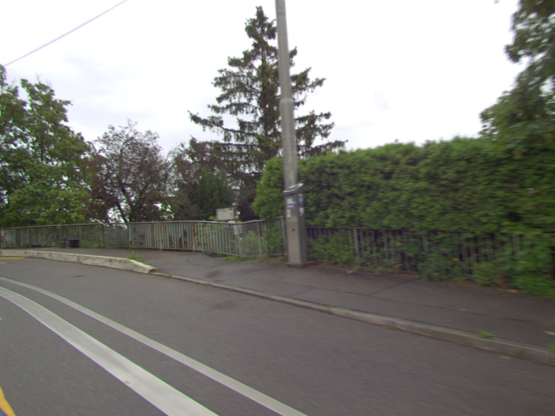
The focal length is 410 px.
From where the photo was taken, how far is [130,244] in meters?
17.4

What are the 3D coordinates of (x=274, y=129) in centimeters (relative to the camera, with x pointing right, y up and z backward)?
(-12, 400, -2141)

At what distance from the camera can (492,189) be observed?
630cm

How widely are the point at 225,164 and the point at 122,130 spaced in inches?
215

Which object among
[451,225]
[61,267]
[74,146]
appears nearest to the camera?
[451,225]

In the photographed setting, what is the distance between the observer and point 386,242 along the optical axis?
322 inches

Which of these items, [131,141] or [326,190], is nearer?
[326,190]

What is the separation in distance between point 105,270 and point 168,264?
1.74 meters

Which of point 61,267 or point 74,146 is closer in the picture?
point 61,267

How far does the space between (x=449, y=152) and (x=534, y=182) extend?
1604mm

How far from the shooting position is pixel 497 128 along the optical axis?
28.2 ft

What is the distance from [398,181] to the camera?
767 cm

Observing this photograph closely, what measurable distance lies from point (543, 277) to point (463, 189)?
1.76 metres

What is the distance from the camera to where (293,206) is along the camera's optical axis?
8.95 m

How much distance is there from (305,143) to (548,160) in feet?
51.8

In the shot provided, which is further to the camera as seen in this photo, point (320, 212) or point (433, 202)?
point (320, 212)

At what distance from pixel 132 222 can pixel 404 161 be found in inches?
488

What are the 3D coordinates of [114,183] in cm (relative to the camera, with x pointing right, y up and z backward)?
(-673, 100, -1755)

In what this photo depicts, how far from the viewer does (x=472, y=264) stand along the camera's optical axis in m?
6.68

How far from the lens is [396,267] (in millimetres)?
7475

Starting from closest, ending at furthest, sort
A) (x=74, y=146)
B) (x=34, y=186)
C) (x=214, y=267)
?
(x=214, y=267) → (x=34, y=186) → (x=74, y=146)

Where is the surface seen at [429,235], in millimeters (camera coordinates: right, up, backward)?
(2755, -486, -7163)

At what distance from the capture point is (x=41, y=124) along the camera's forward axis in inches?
979
